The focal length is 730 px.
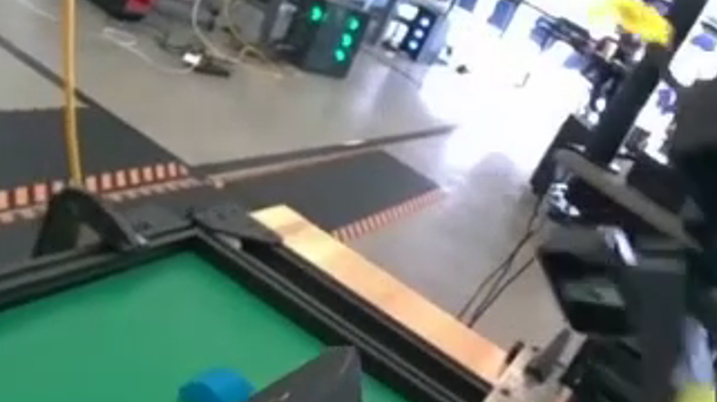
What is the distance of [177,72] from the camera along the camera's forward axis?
376.1 cm

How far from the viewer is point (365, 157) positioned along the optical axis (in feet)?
12.604

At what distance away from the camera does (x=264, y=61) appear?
4600mm

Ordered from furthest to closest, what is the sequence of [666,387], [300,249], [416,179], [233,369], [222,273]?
[416,179] > [300,249] > [222,273] > [233,369] > [666,387]

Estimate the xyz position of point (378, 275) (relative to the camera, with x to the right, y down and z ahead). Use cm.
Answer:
(2.2, 7.7, 73.8)

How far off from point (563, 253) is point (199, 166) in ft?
8.851

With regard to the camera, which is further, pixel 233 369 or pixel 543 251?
pixel 233 369

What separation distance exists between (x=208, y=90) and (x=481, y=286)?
1688 millimetres

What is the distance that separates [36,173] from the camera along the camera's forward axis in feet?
7.683

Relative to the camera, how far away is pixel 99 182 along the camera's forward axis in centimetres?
248.1

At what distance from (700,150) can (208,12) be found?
15.158 feet

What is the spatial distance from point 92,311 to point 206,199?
2197 mm

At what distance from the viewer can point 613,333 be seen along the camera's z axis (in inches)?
12.79

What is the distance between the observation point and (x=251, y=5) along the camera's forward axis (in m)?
4.707

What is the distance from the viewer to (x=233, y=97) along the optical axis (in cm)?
379.8

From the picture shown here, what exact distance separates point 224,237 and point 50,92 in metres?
2.489

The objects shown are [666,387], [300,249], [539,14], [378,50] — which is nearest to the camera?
[666,387]

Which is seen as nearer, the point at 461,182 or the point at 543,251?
the point at 543,251

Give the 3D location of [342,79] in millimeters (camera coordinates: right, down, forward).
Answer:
(-86, -827, 5132)

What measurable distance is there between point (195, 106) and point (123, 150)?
2.513 feet

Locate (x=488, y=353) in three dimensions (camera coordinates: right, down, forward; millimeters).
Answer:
(125, 148, 681)

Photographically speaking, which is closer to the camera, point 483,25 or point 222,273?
point 222,273

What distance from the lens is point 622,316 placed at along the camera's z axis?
31.3 cm
